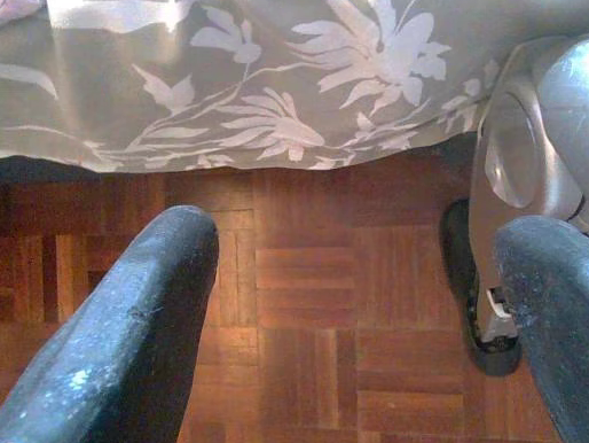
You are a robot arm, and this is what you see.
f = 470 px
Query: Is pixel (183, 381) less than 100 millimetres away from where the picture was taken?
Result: yes
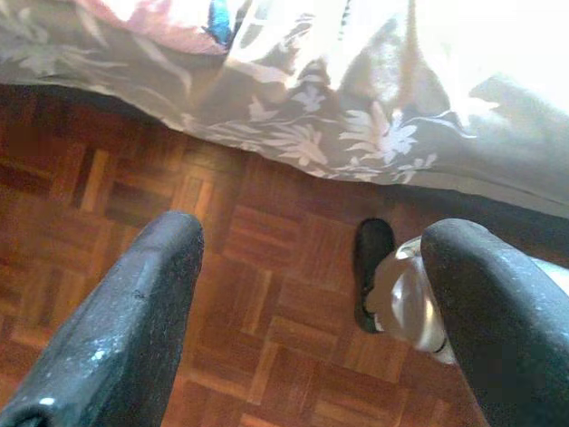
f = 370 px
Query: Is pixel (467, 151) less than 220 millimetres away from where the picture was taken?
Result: no
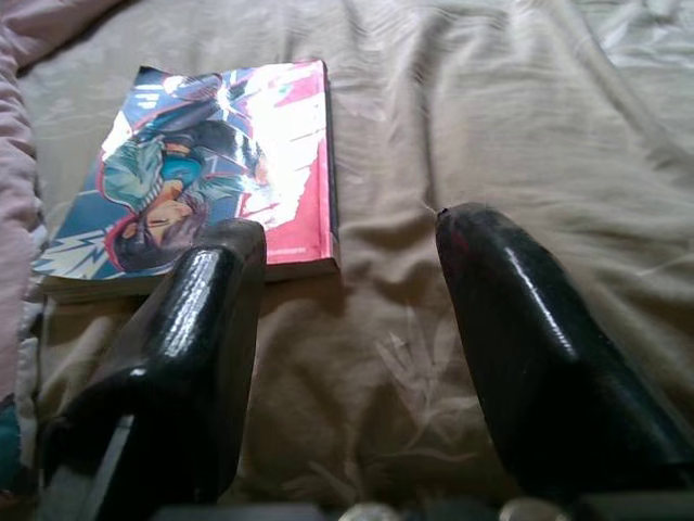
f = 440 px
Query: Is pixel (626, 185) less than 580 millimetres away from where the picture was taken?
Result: yes
